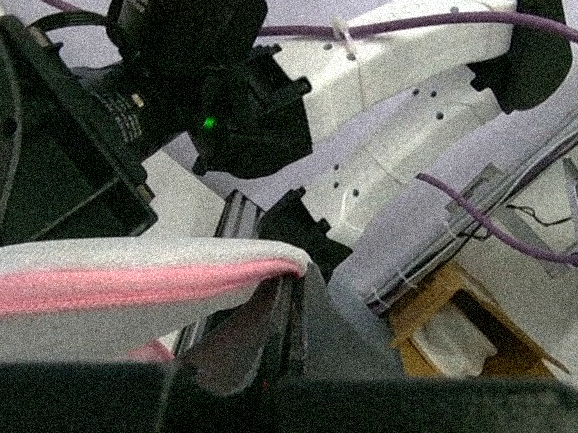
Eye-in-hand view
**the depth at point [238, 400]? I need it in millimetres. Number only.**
50

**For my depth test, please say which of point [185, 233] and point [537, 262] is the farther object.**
point [537, 262]

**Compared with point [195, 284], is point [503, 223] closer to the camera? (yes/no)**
No

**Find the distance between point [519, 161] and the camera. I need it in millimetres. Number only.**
805

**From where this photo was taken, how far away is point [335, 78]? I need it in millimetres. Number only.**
350

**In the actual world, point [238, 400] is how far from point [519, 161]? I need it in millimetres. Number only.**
847

